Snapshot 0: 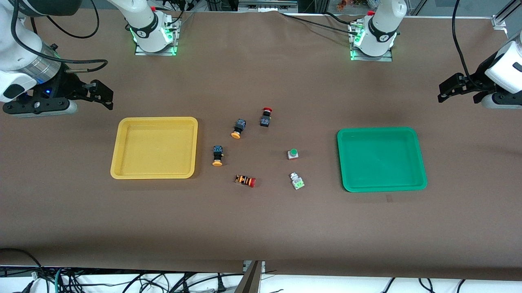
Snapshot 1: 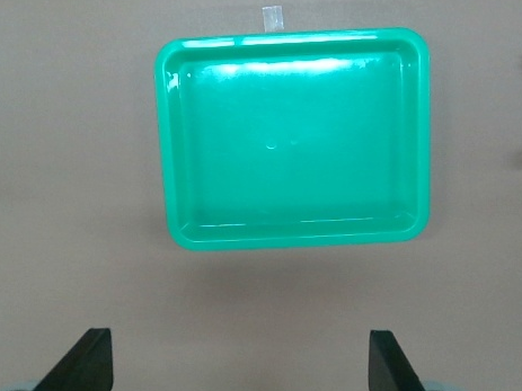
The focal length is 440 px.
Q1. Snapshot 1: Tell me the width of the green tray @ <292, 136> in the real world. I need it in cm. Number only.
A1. 33.1

